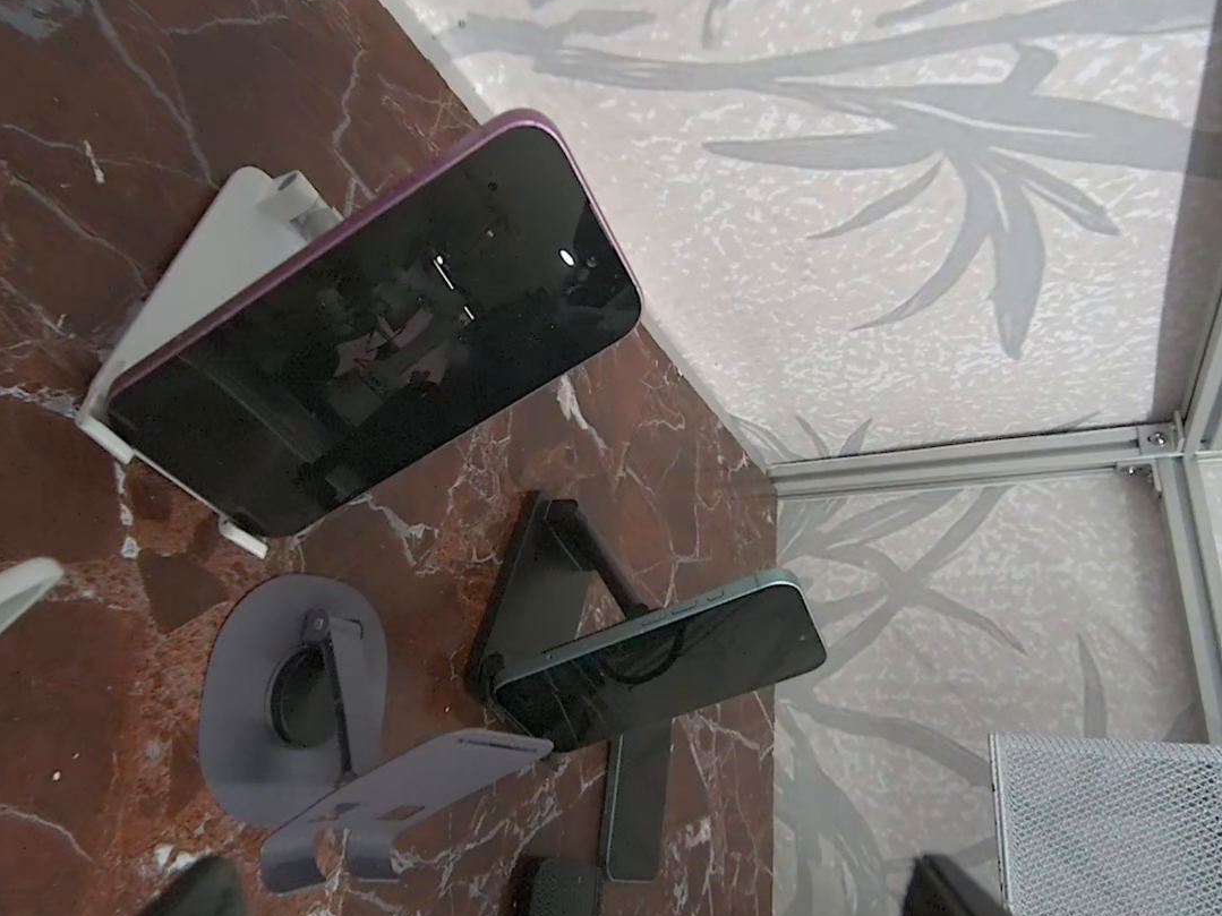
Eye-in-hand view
Not the length, the width: how wide is the purple-edged phone near [469, 290]? In mm, please.
Answer:
70mm
What distance is the purple-edged phone near [469, 290] from the camera at? In mm, please.
Answer:
209mm
Length of the purple-edged phone near [469, 290] (longest side)? In mm, please.
Answer:
145mm
Find the depth of the white stand near [265, 215]. In mm, please.
Answer:
278mm
